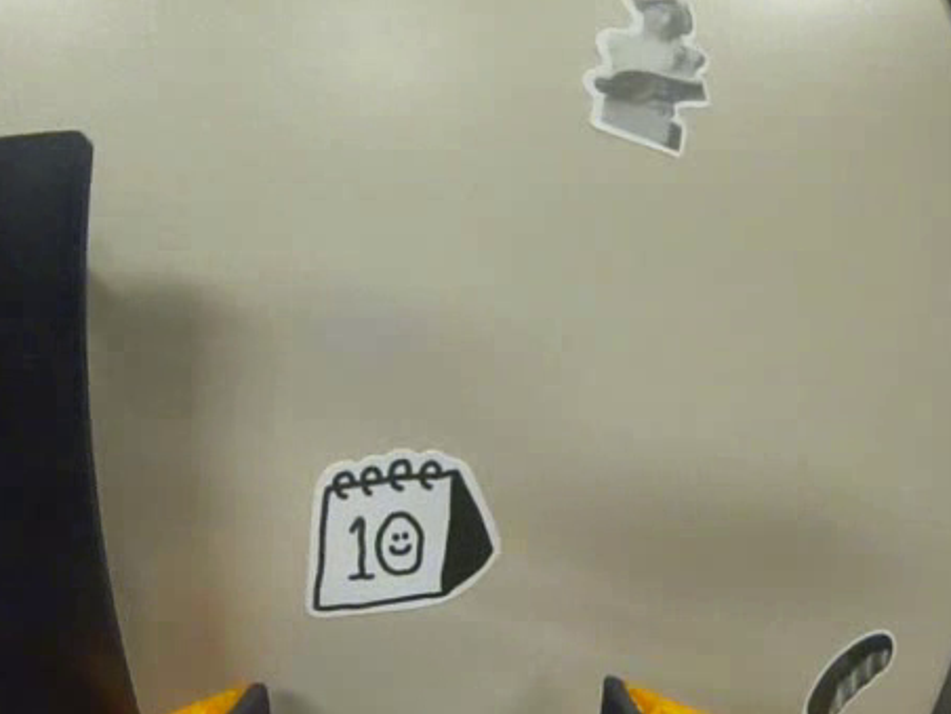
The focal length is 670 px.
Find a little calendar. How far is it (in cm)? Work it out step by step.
Pixel: (396, 536)
Edge pixels: (314, 539), (490, 521)
Size in the image = sqrt((490 - 314)**2 + (539 - 521)**2) = 177 px
True size ~ 4.3 cm
Depth = focal length * true size / size in the image = 670 * 4.3 / 177 = 16.3 cm
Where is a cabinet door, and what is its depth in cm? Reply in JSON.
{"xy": [470, 342], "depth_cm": 15.7}
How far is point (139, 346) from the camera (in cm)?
14.1
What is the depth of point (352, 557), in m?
0.16
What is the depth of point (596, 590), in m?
0.17
